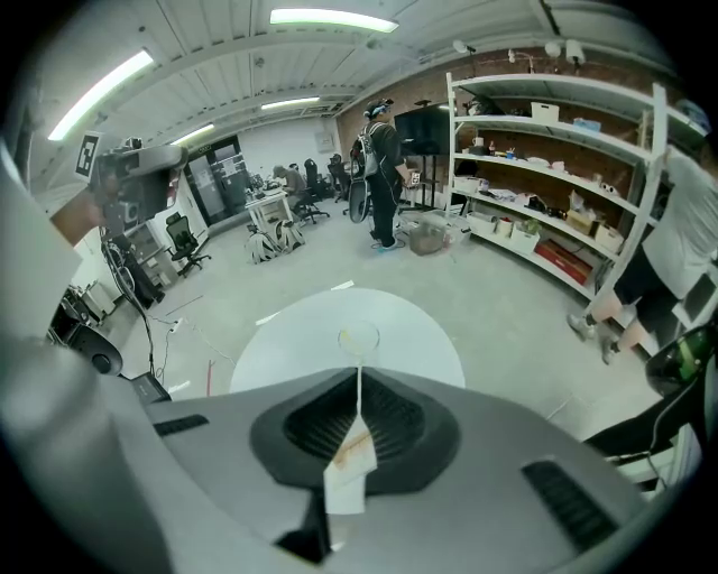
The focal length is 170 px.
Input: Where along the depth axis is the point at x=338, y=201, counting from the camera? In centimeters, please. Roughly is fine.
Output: 385cm, roughly.
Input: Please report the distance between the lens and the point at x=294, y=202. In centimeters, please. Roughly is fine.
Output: Around 263cm.
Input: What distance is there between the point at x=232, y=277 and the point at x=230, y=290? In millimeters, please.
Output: That's roughly 320mm.
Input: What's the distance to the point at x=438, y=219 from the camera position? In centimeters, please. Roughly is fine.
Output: I'd say 188cm.
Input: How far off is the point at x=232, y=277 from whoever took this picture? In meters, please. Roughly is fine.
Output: The camera is 1.96m from the point at x=232, y=277.
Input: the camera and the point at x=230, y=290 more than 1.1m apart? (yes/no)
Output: Yes
